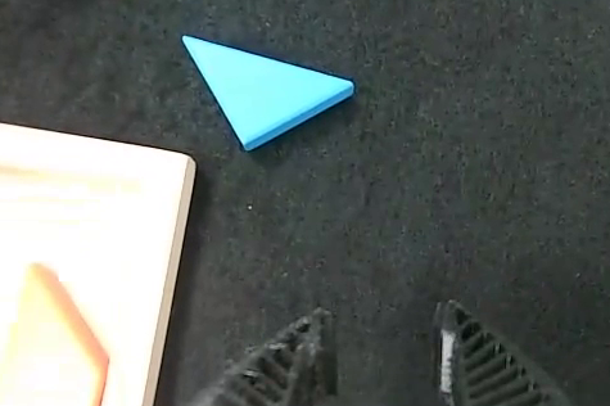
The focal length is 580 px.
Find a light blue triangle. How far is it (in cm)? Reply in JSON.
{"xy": [266, 93], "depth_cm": 15.7}
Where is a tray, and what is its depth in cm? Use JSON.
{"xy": [171, 275], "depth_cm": 15.6}
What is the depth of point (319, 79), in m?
0.158
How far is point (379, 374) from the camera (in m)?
0.158
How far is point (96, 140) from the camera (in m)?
0.156
